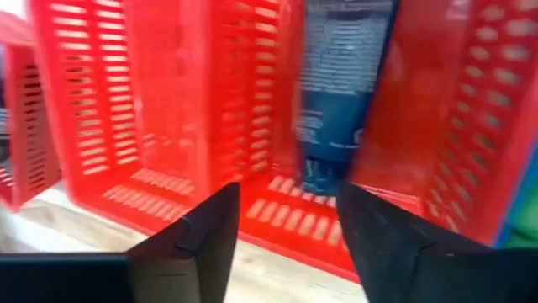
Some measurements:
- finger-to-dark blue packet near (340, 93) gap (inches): 2.2
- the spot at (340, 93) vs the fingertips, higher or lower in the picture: higher
